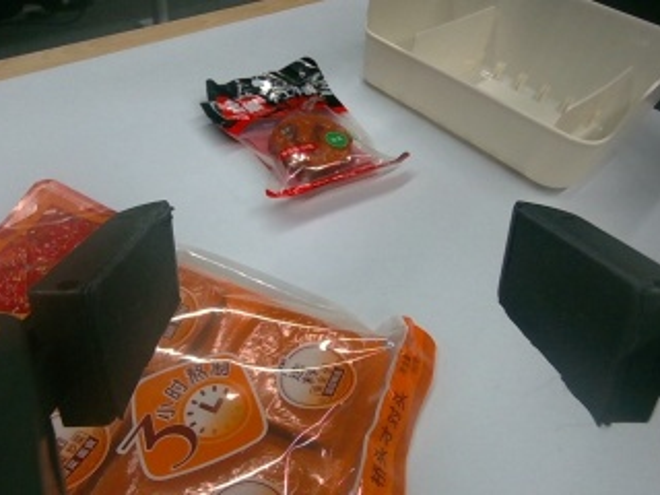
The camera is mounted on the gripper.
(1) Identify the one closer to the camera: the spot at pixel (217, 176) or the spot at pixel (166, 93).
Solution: The spot at pixel (217, 176) is closest.
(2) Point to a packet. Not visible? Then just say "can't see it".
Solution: (258, 411)
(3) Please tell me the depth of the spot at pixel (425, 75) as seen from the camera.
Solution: The spot at pixel (425, 75) sits about 36.6 centimeters away.
